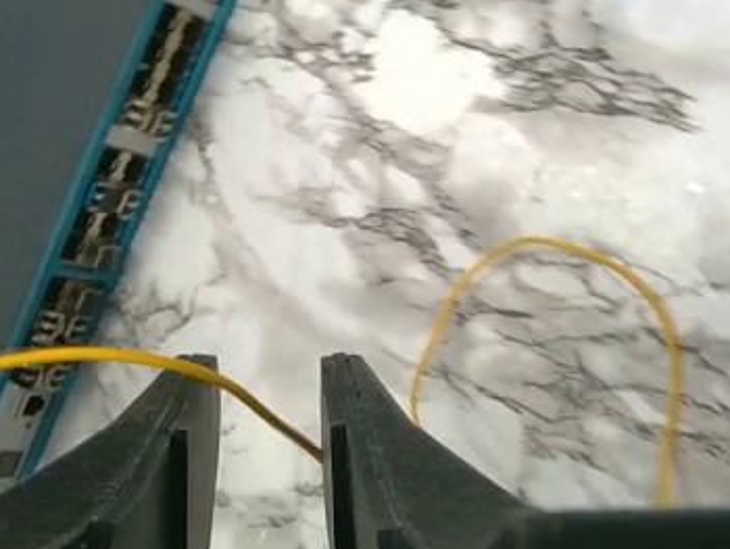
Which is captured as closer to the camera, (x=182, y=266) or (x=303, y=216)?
(x=303, y=216)

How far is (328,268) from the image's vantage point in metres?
0.319

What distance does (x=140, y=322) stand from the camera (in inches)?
15.01

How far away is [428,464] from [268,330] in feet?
0.806

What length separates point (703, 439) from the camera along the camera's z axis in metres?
0.234

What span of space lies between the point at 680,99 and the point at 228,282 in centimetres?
19.1

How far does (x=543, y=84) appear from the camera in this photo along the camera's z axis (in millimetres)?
275

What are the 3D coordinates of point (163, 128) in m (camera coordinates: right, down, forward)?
(-0.092, -0.067, 0.368)

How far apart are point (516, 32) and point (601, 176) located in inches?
2.41

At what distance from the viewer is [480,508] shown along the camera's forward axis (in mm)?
79

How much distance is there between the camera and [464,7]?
0.974 feet

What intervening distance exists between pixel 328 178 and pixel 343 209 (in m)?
0.016

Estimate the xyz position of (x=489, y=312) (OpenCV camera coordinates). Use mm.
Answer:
(41, 12, 277)

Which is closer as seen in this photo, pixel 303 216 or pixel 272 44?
pixel 303 216

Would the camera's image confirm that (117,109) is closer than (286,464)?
No

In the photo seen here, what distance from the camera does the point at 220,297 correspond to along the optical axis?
1.156 feet

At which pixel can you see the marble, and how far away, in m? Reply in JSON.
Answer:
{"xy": [549, 159], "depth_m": 0.271}

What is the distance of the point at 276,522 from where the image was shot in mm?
319
